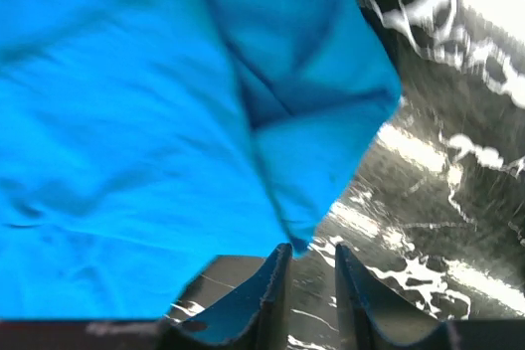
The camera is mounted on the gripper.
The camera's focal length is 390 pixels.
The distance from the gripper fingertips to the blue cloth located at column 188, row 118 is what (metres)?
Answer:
roughly 0.089 m
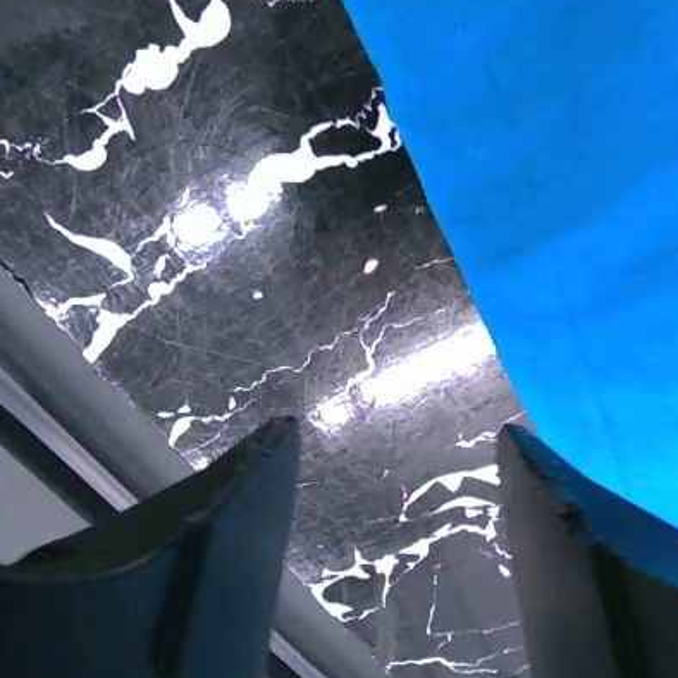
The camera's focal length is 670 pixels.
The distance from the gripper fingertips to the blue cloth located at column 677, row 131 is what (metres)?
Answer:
roughly 0.091 m
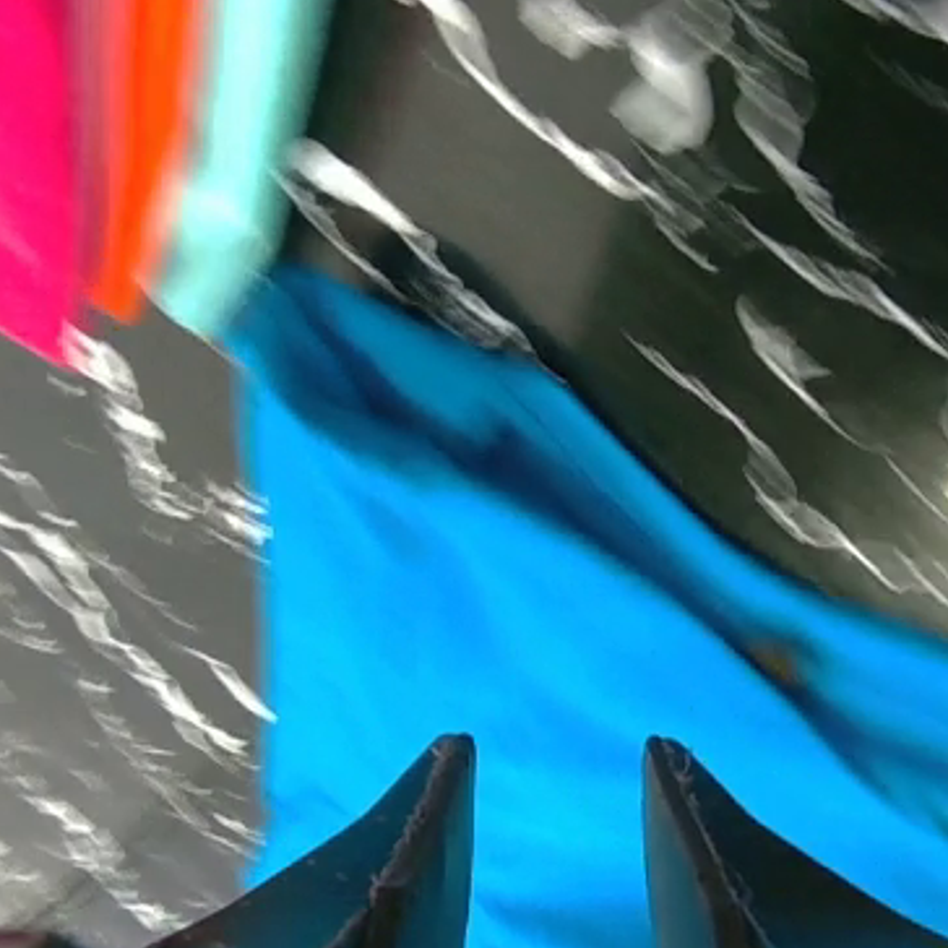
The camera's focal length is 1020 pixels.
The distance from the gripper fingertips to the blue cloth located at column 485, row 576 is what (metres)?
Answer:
roughly 0.109 m
